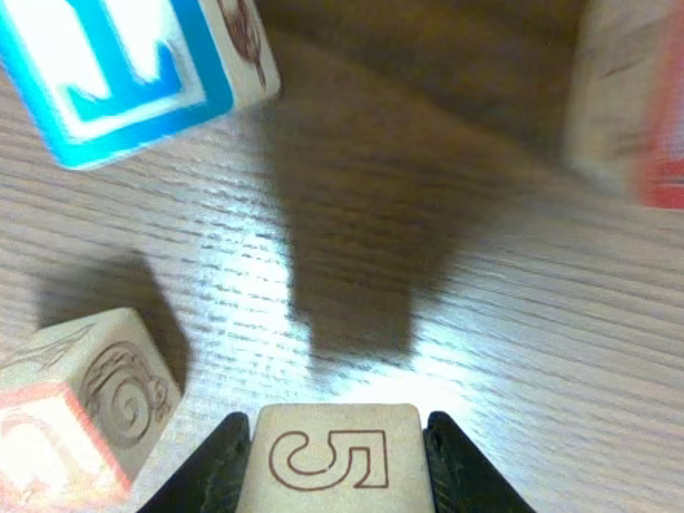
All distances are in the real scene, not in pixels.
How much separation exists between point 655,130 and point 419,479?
5.8 centimetres

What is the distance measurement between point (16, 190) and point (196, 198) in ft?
0.139

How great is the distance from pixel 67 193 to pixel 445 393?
3.89 inches

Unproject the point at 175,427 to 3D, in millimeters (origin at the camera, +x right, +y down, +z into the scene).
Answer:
(-45, 46, 134)

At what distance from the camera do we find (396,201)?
4.08 inches

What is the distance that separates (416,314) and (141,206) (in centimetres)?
6.6

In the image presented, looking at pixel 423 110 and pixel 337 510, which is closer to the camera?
pixel 337 510

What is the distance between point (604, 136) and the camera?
8.0cm

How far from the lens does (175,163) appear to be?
105 millimetres

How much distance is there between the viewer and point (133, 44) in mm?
67

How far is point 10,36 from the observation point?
0.219 ft

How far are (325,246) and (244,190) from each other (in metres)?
0.021

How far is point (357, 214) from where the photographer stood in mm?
105

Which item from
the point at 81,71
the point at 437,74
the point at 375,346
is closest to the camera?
the point at 81,71

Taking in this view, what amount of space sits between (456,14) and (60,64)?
6.5 cm

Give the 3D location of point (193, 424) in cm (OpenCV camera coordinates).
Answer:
(-4.0, 4.5, 13.3)

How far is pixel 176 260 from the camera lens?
0.373 ft

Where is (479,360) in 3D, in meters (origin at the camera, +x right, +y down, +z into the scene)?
(0.032, 0.024, 0.117)

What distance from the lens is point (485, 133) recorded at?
0.097m

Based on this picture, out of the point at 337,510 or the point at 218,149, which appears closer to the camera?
the point at 337,510

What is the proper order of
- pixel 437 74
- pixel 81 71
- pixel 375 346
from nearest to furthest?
1. pixel 81 71
2. pixel 437 74
3. pixel 375 346

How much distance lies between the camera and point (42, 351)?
0.109 metres

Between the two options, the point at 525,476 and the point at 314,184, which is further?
the point at 525,476
